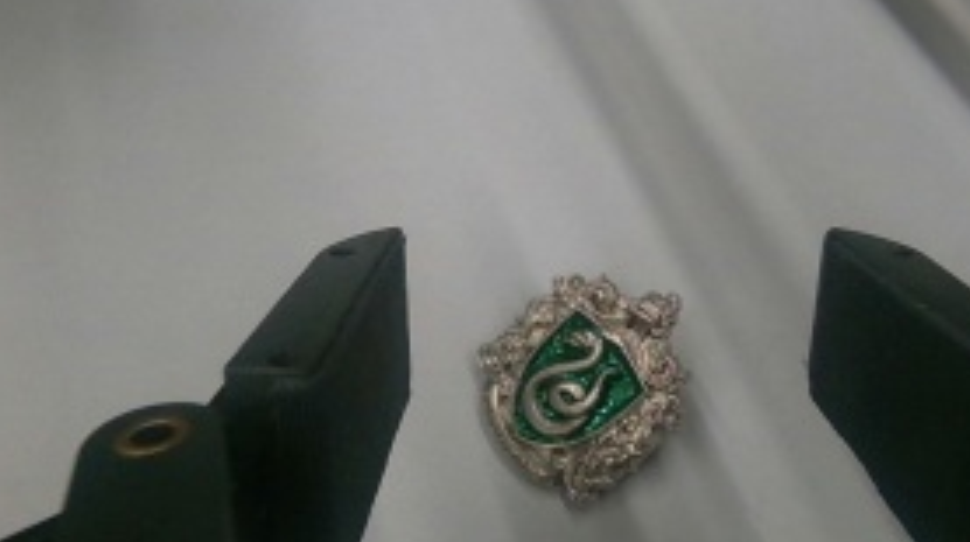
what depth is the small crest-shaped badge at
I'd estimate 129 mm.
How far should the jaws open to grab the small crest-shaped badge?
Around 39 mm, I'd say.
